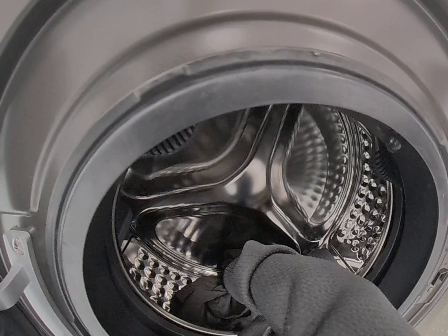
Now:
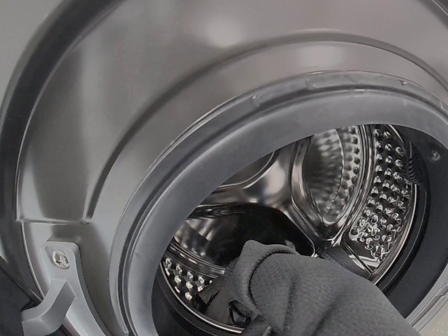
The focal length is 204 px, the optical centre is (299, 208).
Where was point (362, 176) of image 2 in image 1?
[351, 176]
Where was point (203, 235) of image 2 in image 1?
[189, 235]
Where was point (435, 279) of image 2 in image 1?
[413, 286]
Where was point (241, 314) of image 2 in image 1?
[214, 314]
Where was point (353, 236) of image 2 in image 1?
[341, 238]
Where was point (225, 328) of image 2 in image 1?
[193, 326]
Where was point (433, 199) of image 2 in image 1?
[408, 197]
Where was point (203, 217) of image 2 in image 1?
[190, 216]
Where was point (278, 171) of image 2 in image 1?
[260, 171]
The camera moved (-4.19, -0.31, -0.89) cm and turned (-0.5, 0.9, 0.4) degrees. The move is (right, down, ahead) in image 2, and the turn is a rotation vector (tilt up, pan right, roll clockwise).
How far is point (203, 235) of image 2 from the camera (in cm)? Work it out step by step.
Same point in image 1: (189, 235)
Lens distortion: too large to triangulate
Depth: about 40.1 cm
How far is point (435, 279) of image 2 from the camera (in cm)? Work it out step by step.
Same point in image 1: (413, 286)
Lens distortion: too large to triangulate
Depth: about 21.7 cm
